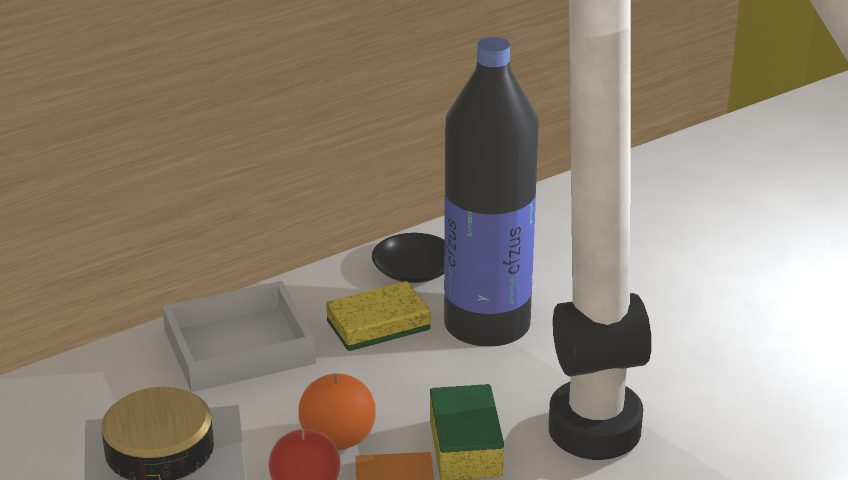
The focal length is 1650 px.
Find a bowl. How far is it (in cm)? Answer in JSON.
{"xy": [410, 257], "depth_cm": 176.7}
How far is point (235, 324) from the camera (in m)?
1.667
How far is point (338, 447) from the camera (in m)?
1.486
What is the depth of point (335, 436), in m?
1.473
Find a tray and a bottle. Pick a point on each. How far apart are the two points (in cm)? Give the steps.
Tray: at (238, 336), depth ≈ 165.0 cm
Bottle: at (490, 203), depth ≈ 154.9 cm
Difference in the image plane ≈ 28.0 cm
Depth difference = 165.0 - 154.9 = 10.1 cm
Straight-line distance = sqrt(difference in the image plane^2 + depth difference^2) = sqrt(28.0^2 + 10.1^2) = 29.8 cm
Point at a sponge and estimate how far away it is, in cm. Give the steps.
Pixel: (378, 315)
Edges: (332, 328), (424, 303)
Size in pixels = sqrt((424 - 332)^2 + (328 - 303)^2) = 95 px
Physical size ≈ 9.5 cm
Distance from the camera = focal length * physical size / size in pixels = 1650 * 9.5 / 95 = 165.0 cm
